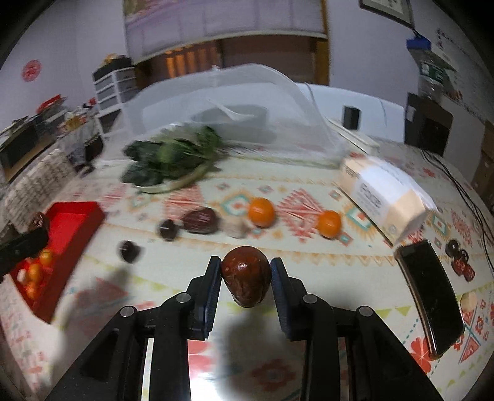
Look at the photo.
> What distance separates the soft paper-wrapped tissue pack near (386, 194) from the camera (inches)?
approximately 7.5in
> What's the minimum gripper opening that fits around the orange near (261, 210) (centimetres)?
approximately 3.4cm
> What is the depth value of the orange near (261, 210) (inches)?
approximately 8.9in
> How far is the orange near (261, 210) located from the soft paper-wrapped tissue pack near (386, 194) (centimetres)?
approximately 16.5cm
